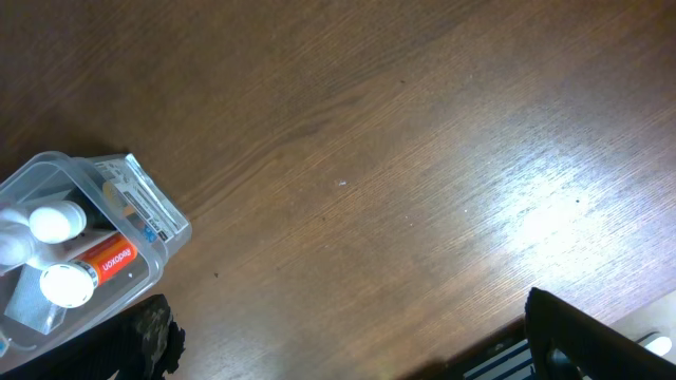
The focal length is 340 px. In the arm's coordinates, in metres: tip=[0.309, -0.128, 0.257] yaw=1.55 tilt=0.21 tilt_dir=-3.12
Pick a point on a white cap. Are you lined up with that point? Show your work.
White cap: at (57, 221)
Spot straight below the gripper: (339, 166)
Gap right in the image ≈ -0.209 m
Gap up in the image ≈ -0.023 m
Image right, in the arm's axes = (cos(yaw), sin(yaw)) = (cos(1.55), sin(1.55)) = (0.021, 1.000)
Image up, in the arm's axes = (-sin(yaw), cos(yaw)) = (-1.000, 0.021)
Move = gap right * image right + gap up * image up = -0.209 * (0.021, 1.000) + (-0.023) * (-1.000, 0.021) = (0.019, -0.209) m
Goal = tip + move = (0.309, -0.128) + (0.019, -0.209) = (0.328, -0.337) m
Length of the move = sqrt(0.019^2 + (-0.209)^2) = 0.210 m
Lined up (within 0.02 m)? 0.210 >= 0.02, so no
